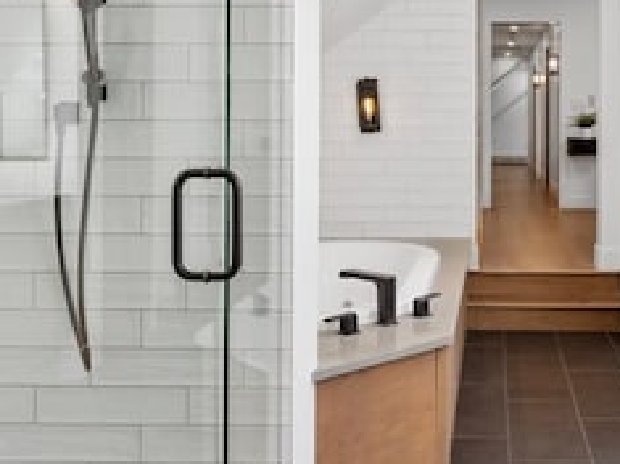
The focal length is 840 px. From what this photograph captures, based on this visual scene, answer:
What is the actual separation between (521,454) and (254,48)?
6.56 ft

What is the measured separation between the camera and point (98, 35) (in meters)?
1.83

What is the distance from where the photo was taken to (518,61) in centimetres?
1448

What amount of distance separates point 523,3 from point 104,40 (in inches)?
302

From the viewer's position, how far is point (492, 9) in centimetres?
883

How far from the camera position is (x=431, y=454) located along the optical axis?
10.1 ft

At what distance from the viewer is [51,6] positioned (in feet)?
5.71

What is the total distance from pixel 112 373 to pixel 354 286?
112 inches

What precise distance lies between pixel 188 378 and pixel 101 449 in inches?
9.0

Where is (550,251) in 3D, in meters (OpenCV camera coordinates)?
(1.77, 0.15, 6.01)

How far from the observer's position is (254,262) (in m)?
2.33

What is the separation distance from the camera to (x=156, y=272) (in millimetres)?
2018

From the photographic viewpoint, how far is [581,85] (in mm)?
9198

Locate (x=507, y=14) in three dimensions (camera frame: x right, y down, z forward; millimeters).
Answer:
(2165, -2381, 8747)

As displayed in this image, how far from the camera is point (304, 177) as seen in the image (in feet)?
8.24

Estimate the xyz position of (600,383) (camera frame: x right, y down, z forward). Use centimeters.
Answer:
(147, 76, 416)

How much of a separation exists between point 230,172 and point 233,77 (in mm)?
302

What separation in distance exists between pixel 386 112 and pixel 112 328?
374cm
